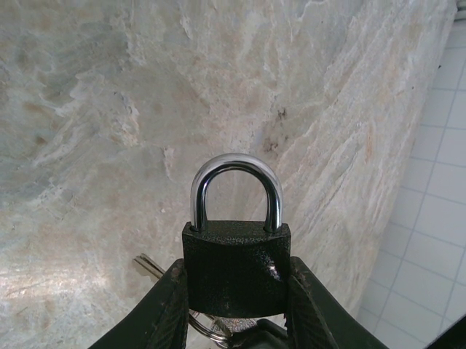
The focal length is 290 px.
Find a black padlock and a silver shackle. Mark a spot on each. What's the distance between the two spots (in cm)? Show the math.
Black padlock: pixel (237, 261), depth ≈ 8.6 cm
Silver shackle: pixel (226, 163), depth ≈ 8.8 cm
Gap across the image ≈ 3.0 cm
Depth gap = 8.8 − 8.6 = 0.2 cm
Total distance = √(gap across the image² + depth gap²) = √(3.0² + 0.2²) = 3.0 cm
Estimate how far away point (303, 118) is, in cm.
29.8
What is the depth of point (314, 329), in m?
0.06
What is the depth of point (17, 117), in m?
0.14
